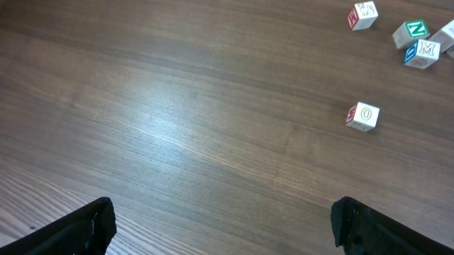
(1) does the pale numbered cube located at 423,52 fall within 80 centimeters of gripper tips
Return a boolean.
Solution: true
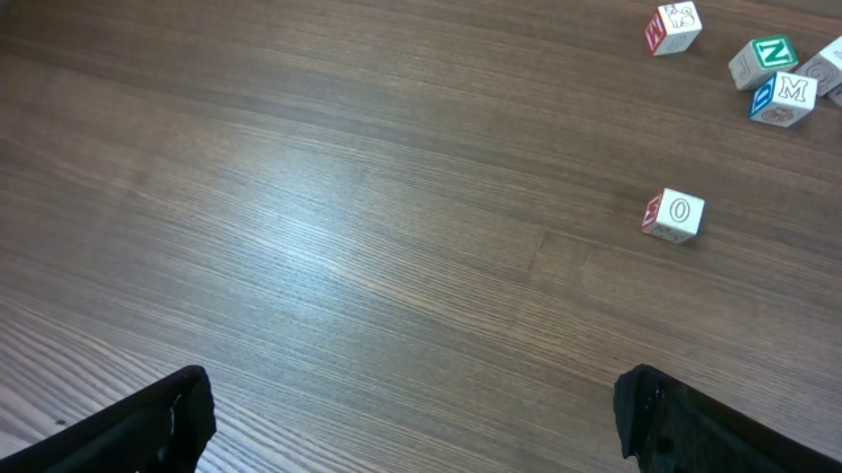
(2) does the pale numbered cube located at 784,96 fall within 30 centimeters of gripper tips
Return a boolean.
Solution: false
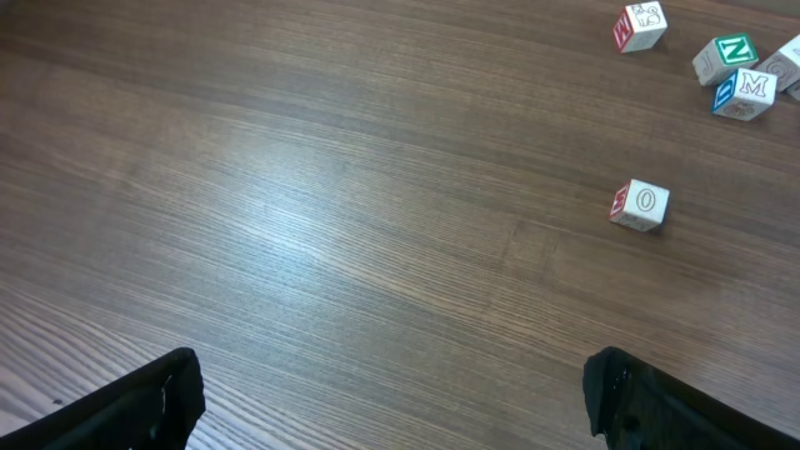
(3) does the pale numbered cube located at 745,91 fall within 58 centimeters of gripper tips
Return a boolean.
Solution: true
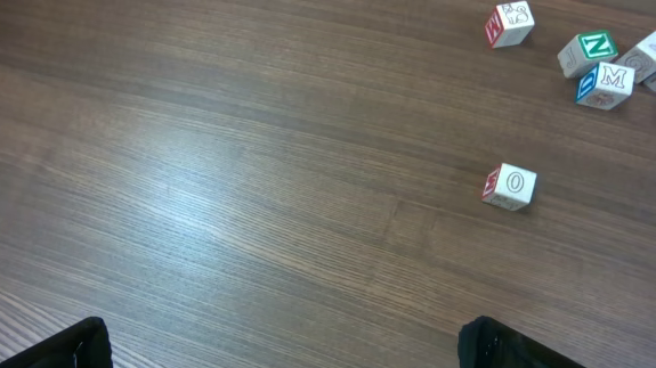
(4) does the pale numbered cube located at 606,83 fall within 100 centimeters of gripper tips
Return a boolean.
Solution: true
